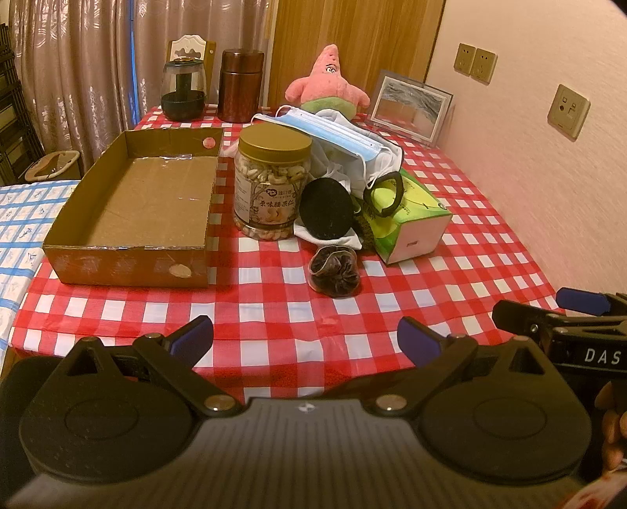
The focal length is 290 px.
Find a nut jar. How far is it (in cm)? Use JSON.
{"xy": [273, 152], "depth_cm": 31.9}
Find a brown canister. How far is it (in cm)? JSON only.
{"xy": [242, 67], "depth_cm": 60.8}
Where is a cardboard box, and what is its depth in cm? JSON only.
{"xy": [133, 225], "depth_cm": 37.6}
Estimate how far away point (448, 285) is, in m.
0.375
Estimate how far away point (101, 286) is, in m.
0.293
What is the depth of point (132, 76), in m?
1.294
